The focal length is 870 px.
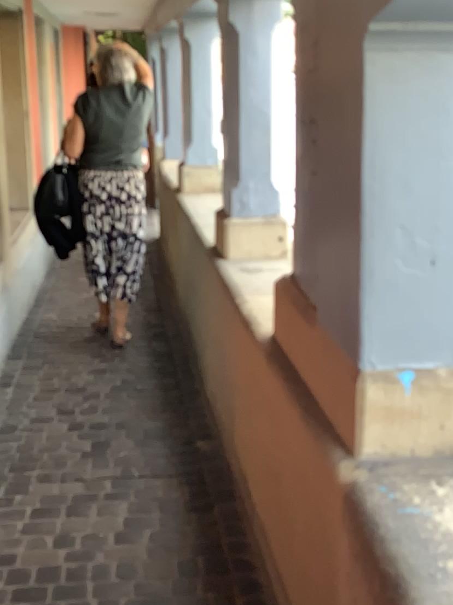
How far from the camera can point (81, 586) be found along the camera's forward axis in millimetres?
2537

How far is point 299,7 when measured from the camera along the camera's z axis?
1.89 m

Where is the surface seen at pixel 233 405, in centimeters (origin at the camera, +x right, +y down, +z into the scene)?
(3, 36, 306)

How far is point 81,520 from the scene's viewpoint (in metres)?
2.90

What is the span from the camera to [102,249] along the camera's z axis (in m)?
4.65

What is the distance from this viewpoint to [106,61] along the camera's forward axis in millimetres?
4441

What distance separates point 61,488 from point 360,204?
6.06 feet

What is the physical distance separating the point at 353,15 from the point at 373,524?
3.19 feet

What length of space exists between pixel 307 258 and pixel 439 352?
14.6 inches

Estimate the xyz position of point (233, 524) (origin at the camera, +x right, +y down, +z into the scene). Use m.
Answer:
(0.02, 0.72, 2.88)

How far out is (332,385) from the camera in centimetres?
193

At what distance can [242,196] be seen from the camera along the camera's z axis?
12.5 ft

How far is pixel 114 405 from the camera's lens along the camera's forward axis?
3.94 metres

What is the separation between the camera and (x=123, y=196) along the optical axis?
461cm

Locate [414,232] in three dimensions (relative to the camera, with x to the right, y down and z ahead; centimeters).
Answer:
(37, -14, 171)
